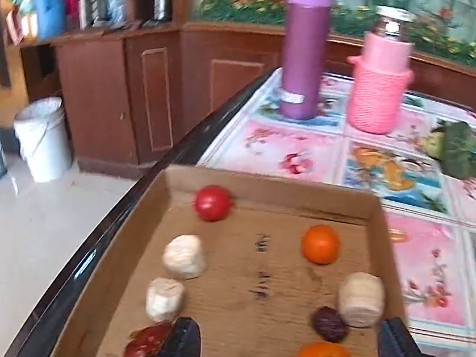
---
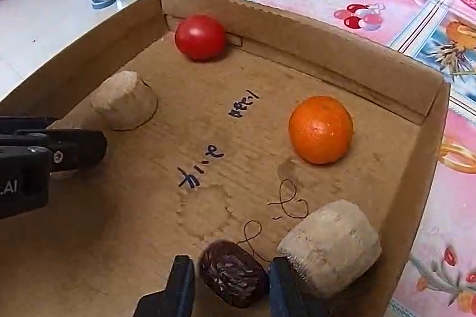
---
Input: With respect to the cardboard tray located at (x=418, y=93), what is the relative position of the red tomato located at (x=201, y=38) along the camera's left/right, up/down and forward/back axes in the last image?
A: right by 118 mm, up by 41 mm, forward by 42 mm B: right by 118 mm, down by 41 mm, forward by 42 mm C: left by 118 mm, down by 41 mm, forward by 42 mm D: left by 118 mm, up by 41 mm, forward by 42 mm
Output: D: left by 118 mm, up by 41 mm, forward by 42 mm
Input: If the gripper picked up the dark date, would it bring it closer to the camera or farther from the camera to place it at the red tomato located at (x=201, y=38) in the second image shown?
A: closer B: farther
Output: B: farther
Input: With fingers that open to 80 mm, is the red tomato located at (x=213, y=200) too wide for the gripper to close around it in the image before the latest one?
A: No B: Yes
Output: A: No
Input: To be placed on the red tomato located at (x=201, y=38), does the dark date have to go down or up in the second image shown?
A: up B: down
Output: A: up
